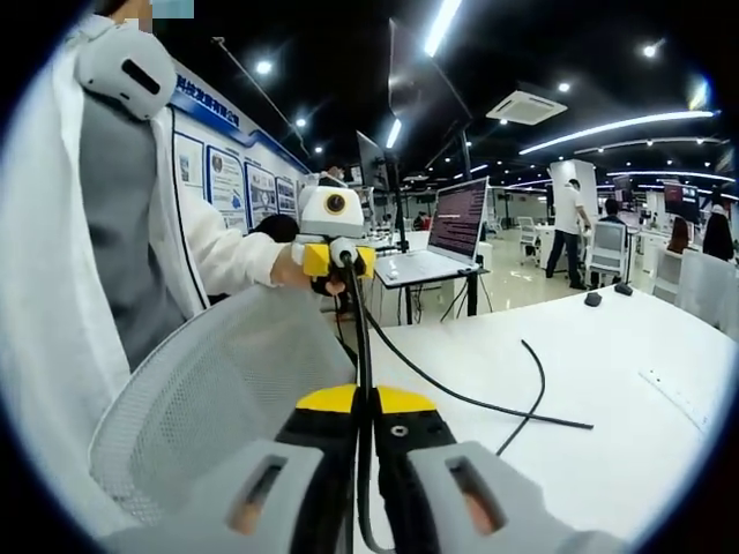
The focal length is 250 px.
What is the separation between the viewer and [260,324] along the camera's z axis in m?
0.301

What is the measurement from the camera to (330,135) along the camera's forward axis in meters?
3.745

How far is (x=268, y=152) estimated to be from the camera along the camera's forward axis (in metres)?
2.873

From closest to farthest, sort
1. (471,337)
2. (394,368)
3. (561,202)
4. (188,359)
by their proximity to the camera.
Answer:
(188,359) < (394,368) < (471,337) < (561,202)

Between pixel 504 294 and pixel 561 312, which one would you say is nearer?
pixel 561 312

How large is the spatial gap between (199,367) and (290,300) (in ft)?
0.711

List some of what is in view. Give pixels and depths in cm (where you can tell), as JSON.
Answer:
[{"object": "gland", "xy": [343, 249], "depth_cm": 18.8}, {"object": "cable", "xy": [360, 347]}]

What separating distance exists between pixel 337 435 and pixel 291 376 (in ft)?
0.888

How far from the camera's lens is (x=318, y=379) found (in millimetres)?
355

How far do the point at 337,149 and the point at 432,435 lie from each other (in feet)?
16.574

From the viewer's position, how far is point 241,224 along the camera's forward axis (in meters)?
2.203

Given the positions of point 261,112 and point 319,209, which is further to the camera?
point 261,112

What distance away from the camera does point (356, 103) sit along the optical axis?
8.944 feet

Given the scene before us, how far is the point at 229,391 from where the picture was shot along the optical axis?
0.204 metres

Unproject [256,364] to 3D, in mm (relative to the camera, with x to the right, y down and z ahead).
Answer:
(-138, 105, 262)

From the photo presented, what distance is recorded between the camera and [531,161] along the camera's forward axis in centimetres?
438.5

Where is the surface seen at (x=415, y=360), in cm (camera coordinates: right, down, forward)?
(9.5, 17.3, 48.6)

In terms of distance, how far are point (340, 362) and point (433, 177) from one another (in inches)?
201.64
